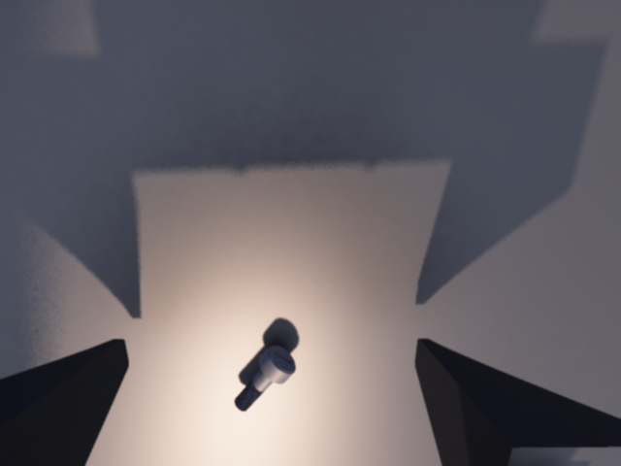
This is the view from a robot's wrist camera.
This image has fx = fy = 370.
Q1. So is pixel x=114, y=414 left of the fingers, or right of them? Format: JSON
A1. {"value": "left"}

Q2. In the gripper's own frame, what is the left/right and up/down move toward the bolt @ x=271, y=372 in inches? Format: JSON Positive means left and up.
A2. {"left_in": 0.0, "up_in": -0.3}

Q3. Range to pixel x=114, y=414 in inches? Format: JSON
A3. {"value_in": 5.2}

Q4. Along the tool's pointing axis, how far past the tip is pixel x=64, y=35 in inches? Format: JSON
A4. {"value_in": 0.3}

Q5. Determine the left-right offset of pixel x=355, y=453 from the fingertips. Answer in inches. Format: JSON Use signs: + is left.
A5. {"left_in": -1.2}

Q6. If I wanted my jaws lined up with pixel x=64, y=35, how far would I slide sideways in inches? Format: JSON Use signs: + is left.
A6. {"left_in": 1.9}

